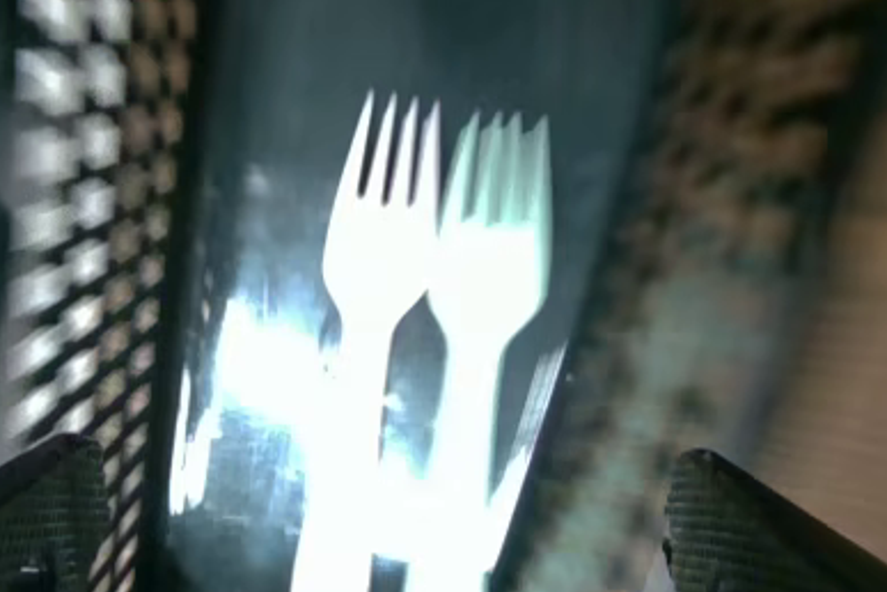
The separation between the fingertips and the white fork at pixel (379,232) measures 11 cm.
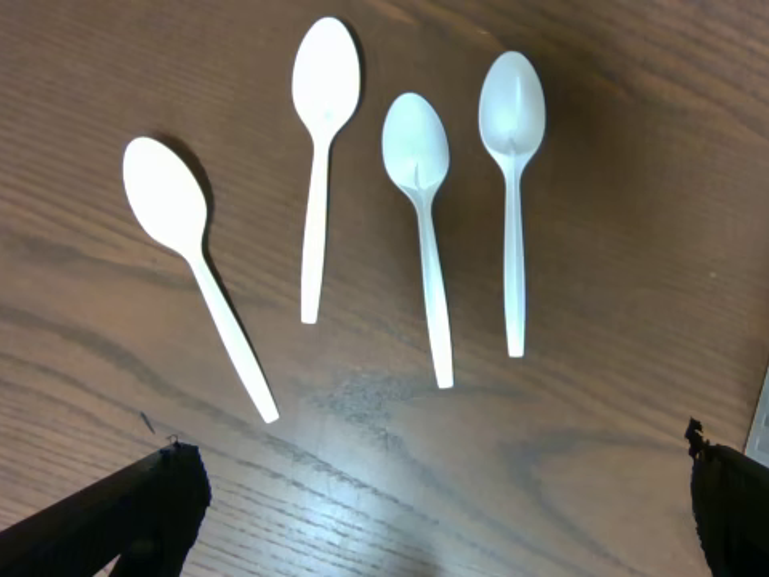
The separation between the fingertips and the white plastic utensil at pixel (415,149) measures 23 cm.
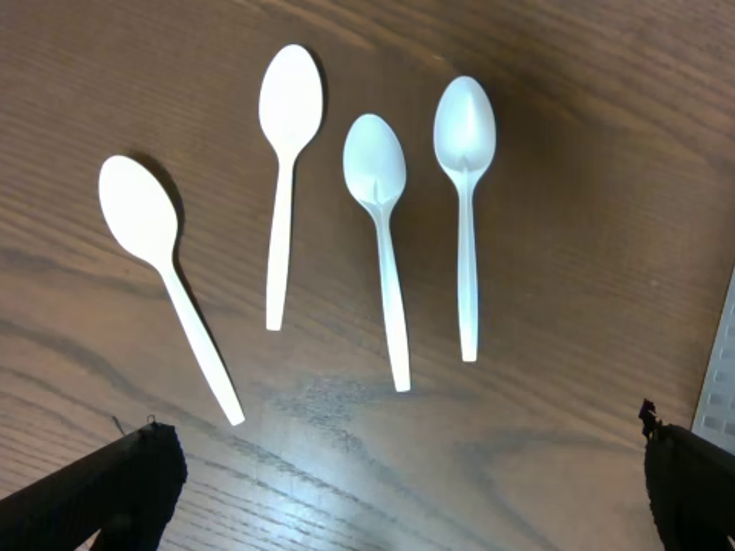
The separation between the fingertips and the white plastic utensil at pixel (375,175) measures 22 cm.
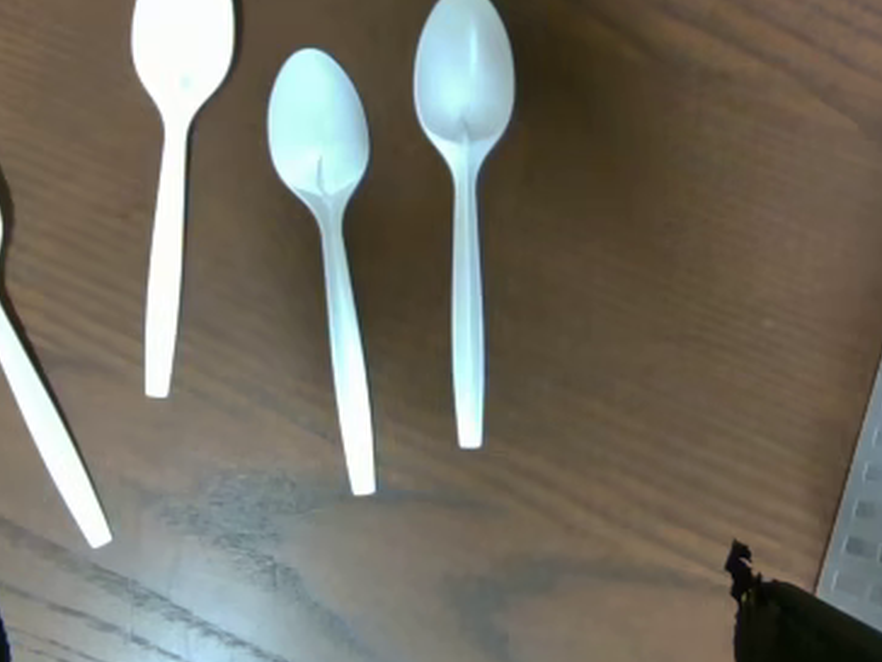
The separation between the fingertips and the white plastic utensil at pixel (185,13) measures 26 cm.
